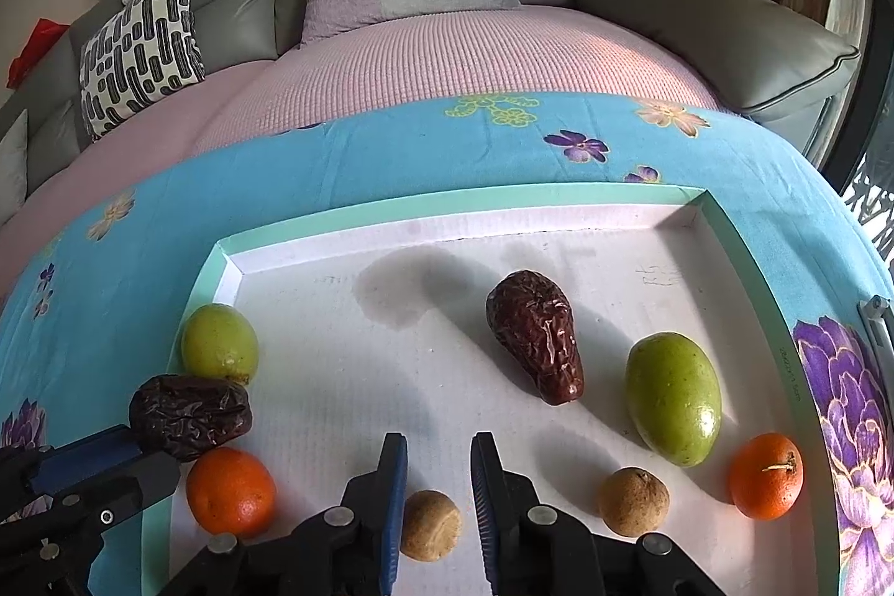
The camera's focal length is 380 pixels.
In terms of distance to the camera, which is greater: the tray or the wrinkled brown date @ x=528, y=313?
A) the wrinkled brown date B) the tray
B) the tray
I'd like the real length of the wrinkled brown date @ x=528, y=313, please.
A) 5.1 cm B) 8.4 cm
A) 5.1 cm
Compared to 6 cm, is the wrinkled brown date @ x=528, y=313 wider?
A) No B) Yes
A) No
